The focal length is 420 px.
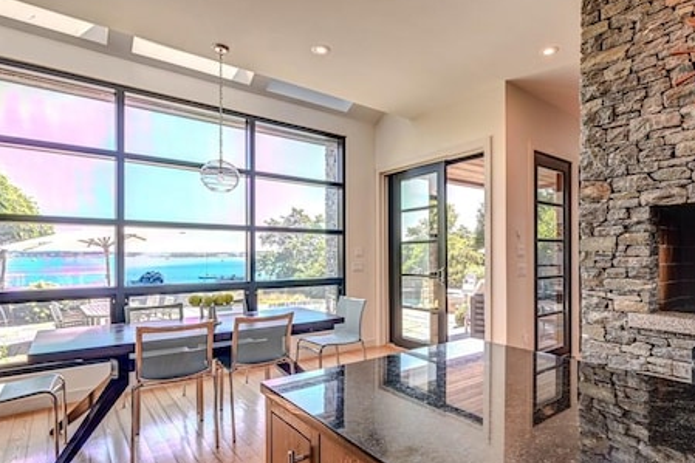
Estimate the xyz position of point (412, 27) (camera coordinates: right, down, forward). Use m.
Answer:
(0.46, -1.37, 2.92)

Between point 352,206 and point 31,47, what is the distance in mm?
3123

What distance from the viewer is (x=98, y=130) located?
3.93m

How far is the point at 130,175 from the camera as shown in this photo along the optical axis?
13.3 ft

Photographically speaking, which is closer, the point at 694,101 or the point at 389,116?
the point at 694,101

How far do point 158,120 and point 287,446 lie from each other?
384 centimetres

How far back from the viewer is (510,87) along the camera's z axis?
12.4 feet

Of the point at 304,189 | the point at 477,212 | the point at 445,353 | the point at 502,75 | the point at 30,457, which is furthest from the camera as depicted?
the point at 304,189

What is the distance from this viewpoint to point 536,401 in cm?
99

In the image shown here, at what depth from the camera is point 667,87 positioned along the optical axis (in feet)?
6.84

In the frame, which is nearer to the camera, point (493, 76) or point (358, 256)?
point (493, 76)

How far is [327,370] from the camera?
4.31 ft

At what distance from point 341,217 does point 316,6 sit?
2710mm

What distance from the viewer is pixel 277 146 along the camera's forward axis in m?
4.89

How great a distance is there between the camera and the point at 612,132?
2.30 m

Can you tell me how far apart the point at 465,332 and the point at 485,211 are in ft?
4.99

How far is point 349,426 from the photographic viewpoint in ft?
2.90

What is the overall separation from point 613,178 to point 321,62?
2340mm

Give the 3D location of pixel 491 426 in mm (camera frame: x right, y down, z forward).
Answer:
(309, 418, 852)

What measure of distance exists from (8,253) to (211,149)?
1.82 metres

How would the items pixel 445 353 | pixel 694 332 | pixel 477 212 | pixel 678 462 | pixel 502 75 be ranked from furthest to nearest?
pixel 477 212, pixel 502 75, pixel 694 332, pixel 445 353, pixel 678 462

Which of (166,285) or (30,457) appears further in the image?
(166,285)

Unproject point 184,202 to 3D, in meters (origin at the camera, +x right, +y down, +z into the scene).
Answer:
(-1.53, -0.27, 4.31)
